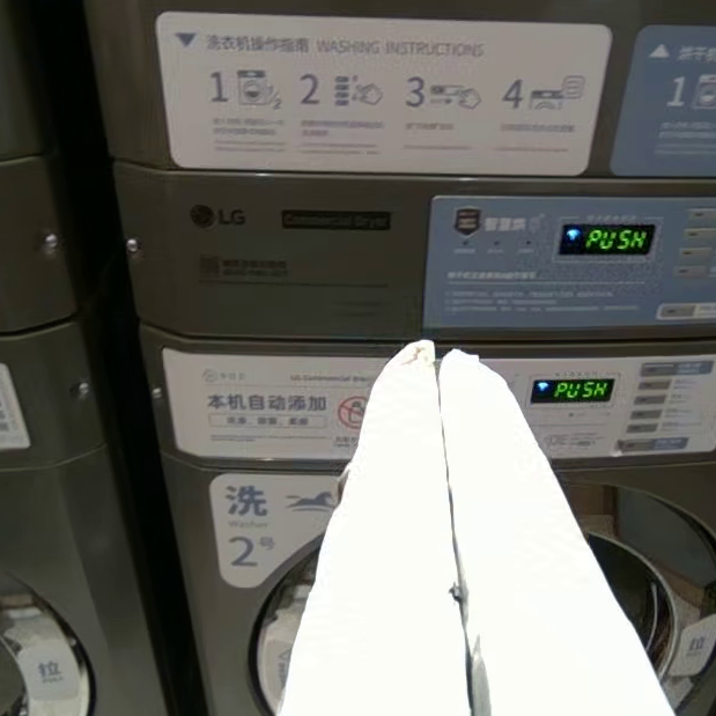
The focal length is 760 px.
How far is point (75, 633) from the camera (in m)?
0.811
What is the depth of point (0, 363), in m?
0.606
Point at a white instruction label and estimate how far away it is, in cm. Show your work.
Location: (302, 94)
Edge pixels: (163, 89), (599, 101)
Span in the image = sqrt((599 - 163)**2 + (101 - 89)**2) = 436 px
Real span ~ 28.4 cm
Depth = focal length * real span / span in the image = 760 * 28.4 / 436 = 49.5 cm
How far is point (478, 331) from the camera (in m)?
0.597
